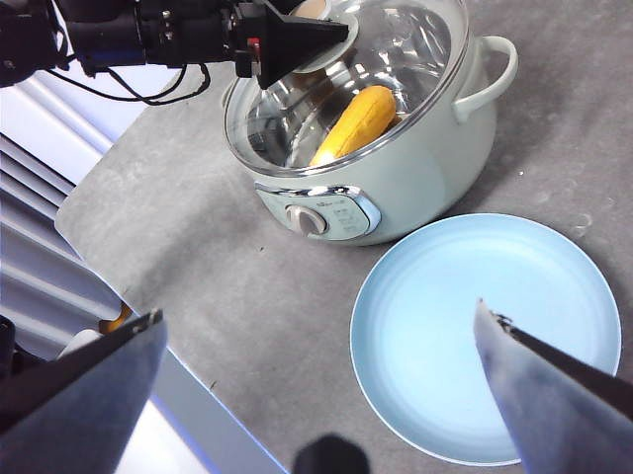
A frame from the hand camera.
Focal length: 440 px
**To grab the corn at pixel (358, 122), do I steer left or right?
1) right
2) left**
1

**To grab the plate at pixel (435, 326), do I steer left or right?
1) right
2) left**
1

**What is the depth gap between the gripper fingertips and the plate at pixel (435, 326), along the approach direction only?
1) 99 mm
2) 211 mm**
2

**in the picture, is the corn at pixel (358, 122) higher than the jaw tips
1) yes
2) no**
1

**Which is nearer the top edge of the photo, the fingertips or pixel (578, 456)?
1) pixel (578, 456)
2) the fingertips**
2

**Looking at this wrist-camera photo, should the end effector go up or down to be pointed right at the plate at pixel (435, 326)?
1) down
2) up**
1

